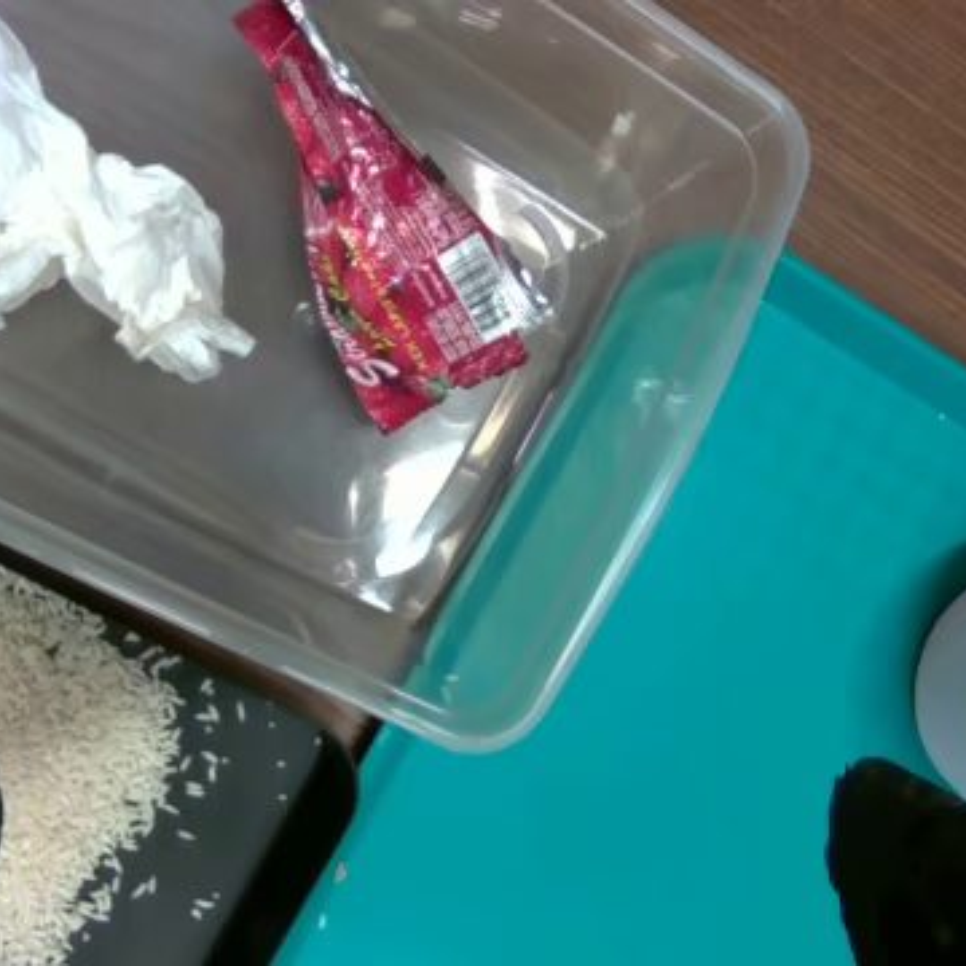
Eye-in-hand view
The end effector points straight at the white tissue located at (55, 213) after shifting 99 millimetres to the left and 35 millimetres up.
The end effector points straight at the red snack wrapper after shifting 3 millimetres to the right and 0 millimetres up.
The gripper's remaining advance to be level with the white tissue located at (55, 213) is 176 millimetres.
